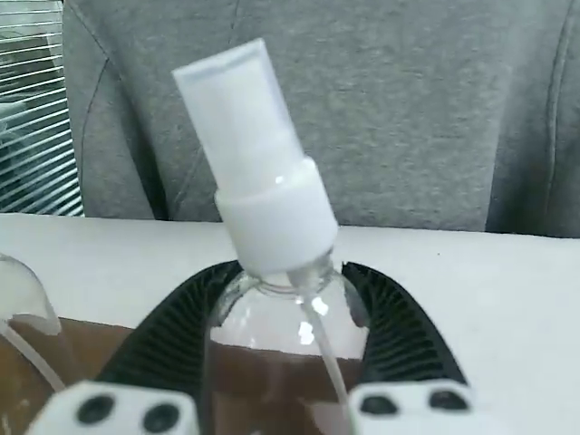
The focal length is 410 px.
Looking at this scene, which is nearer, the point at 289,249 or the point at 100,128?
the point at 289,249

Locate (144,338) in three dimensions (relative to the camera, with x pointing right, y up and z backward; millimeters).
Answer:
(-35, -27, -93)

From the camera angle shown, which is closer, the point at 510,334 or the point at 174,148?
the point at 510,334

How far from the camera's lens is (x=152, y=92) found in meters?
0.334

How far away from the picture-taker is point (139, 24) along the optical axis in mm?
308

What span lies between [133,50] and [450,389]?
13.03 inches

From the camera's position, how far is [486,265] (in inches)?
10.88

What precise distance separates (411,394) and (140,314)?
8.16 inches

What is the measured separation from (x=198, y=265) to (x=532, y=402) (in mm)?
213

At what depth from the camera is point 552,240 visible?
0.300 metres

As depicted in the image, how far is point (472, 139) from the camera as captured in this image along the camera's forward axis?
0.951 ft

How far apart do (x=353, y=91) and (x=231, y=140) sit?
21.3 centimetres

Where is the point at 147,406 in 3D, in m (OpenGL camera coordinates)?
(-0.027, -0.034, -0.073)

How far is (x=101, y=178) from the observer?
37.4 centimetres

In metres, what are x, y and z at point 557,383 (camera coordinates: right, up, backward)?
(0.122, -0.078, -0.191)

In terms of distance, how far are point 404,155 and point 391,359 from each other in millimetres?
232

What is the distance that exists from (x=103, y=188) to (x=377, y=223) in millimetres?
250

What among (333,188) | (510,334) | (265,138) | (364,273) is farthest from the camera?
(333,188)

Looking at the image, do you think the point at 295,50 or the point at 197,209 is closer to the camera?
the point at 295,50

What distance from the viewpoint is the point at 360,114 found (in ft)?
0.958

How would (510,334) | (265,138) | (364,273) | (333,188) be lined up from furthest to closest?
1. (333,188)
2. (510,334)
3. (364,273)
4. (265,138)

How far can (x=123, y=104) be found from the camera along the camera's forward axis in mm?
352

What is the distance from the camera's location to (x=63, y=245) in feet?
1.057
